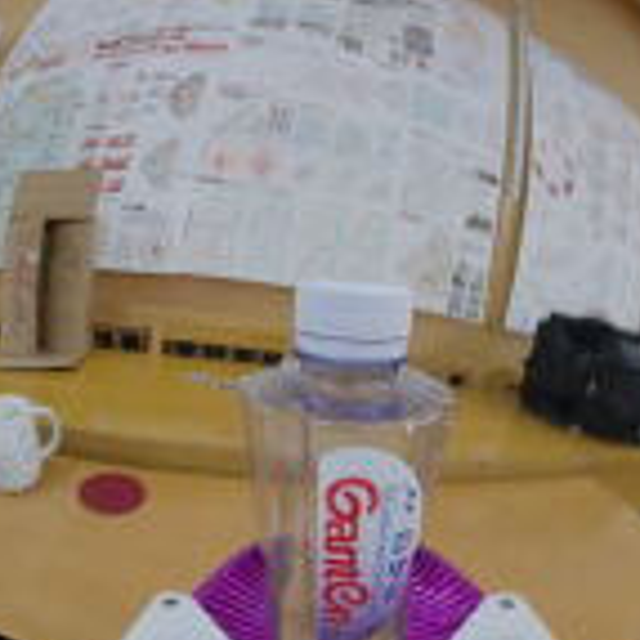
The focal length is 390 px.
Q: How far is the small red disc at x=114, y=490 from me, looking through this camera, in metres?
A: 0.396m
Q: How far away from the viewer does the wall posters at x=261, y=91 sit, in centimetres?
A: 87.9cm
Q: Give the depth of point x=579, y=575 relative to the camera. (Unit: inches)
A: 12.9in
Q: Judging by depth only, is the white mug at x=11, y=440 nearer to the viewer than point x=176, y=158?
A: Yes
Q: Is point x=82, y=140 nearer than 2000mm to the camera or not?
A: Yes
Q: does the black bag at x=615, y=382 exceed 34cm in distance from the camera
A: Yes
